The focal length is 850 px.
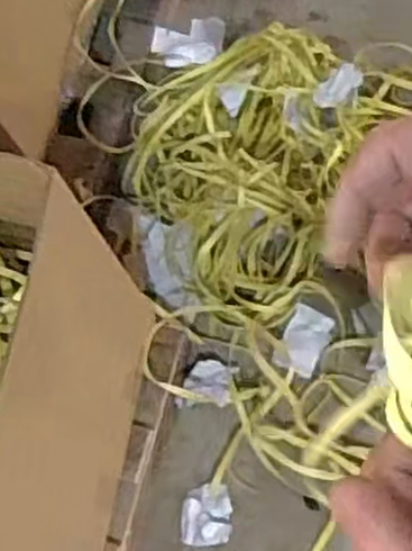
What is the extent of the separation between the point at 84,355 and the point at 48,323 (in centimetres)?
7.3

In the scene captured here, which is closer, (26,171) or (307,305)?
(26,171)

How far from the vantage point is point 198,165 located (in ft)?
4.719

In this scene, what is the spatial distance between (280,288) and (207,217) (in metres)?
0.172

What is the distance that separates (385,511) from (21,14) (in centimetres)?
124.4

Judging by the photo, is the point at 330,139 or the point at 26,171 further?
the point at 330,139

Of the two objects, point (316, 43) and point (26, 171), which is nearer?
point (26, 171)

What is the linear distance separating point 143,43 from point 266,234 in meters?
0.427

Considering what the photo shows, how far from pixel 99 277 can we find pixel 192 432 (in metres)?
0.354

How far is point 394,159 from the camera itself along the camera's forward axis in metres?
0.272

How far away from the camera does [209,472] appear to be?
4.596 feet

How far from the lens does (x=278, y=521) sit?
1.341m

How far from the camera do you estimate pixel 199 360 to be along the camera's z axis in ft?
4.621

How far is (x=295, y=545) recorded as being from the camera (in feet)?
4.377

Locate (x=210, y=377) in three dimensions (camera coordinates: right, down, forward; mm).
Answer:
(9, 167, 1398)

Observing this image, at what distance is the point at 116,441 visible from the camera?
51.38 inches

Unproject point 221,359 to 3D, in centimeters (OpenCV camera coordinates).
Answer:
(2.7, 13.9, 141.6)

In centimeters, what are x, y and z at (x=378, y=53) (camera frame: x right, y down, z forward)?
(32.6, -41.8, 156.6)

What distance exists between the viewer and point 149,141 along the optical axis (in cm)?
149.3

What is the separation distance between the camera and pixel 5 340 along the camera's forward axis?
33.86 inches

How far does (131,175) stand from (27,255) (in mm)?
415
